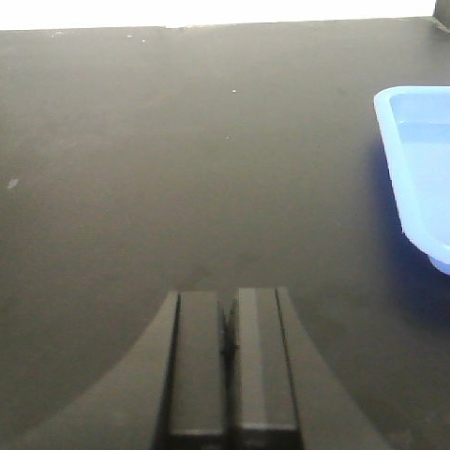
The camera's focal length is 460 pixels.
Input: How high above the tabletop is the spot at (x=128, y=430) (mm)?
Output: 158 mm
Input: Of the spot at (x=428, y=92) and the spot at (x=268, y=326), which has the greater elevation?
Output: the spot at (x=268, y=326)
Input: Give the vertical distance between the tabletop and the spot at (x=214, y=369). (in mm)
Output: 144 mm
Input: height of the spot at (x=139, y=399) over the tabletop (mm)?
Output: 153 mm
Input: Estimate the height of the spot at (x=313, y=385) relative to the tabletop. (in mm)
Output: 149 mm
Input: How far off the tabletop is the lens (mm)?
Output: 221 mm
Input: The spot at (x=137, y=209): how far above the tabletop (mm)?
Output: 0 mm
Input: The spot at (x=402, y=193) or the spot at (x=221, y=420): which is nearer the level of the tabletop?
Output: the spot at (x=402, y=193)
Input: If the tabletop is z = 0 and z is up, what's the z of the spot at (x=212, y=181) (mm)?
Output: 0 mm
